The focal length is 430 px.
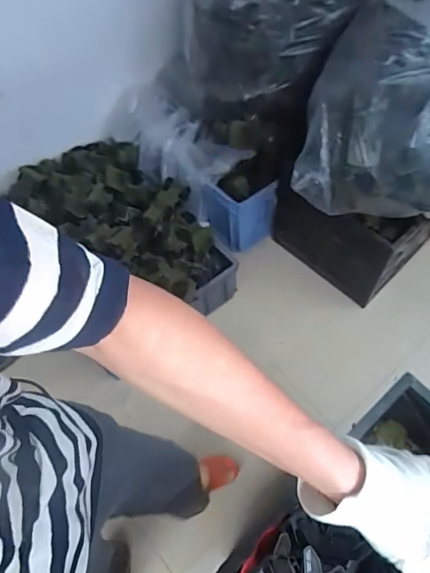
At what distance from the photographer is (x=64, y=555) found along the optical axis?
0.37 metres

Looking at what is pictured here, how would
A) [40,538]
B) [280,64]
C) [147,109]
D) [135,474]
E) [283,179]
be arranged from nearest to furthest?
[40,538]
[135,474]
[280,64]
[283,179]
[147,109]

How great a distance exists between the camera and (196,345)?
287mm

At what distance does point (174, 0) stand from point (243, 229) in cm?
70.5

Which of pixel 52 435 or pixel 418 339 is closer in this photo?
pixel 52 435

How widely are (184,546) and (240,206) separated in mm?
1000

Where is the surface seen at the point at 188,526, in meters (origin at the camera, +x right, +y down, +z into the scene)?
(-0.072, 0.651, 1.098)

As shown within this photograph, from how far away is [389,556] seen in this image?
0.902 ft

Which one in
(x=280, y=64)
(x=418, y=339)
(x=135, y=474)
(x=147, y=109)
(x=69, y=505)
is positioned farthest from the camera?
(x=418, y=339)

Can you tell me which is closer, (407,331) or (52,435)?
(52,435)

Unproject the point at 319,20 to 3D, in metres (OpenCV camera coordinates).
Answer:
(0.285, -0.699, 1.210)

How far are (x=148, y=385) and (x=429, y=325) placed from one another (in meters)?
1.73

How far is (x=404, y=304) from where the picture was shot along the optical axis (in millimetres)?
1757

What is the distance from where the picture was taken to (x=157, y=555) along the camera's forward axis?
1.08 m

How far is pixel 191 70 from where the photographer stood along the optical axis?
1.39 meters

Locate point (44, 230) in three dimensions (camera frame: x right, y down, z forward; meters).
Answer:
(-0.096, -0.030, 0.263)

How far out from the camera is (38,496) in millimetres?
371

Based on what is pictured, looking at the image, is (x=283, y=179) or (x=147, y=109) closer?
(x=283, y=179)

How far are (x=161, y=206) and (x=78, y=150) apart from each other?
1.282 feet

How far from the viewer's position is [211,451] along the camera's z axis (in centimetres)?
115.8

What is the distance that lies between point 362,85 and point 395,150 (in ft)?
0.55

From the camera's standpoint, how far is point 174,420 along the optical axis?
3.904 feet

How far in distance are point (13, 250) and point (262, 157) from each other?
1239 mm
